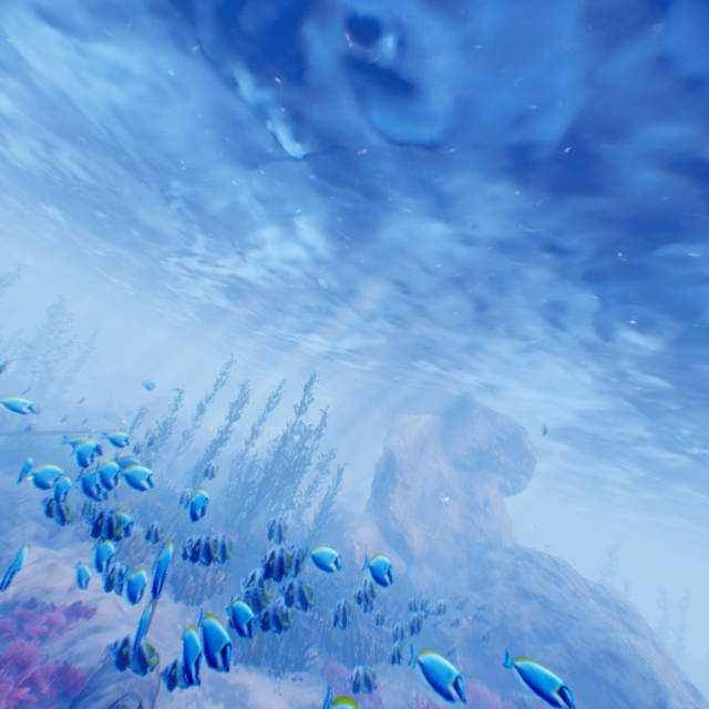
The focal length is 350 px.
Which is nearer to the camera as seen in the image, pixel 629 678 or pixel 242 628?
pixel 242 628

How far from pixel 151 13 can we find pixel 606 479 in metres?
37.0

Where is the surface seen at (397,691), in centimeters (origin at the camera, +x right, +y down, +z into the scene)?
(123, 975, 1025)

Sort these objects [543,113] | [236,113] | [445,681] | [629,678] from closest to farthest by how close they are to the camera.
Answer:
[445,681], [543,113], [236,113], [629,678]

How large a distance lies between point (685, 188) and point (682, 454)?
57.7ft

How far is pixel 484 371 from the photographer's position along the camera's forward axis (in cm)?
1880

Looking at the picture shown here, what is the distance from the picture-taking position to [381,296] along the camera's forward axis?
1578 cm

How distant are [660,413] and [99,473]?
64.5 feet

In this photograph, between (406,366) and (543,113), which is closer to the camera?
(543,113)

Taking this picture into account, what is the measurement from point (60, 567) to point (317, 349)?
20868 mm

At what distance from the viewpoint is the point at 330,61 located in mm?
7316

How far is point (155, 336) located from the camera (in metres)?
67.5

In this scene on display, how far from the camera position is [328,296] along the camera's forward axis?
1811 centimetres

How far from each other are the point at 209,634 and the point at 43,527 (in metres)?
11.8

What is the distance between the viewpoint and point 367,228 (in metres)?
11.8

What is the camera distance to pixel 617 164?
6887mm

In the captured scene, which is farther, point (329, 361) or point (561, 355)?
point (329, 361)

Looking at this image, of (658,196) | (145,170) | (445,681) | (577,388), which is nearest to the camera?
(445,681)

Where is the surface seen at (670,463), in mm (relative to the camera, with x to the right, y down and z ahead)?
(17816, 6147, 19969)

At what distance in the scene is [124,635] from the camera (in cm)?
515

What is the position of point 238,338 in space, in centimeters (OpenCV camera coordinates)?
(-1216, -169, 3725)

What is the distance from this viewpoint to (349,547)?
1734cm

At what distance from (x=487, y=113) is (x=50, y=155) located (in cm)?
1966
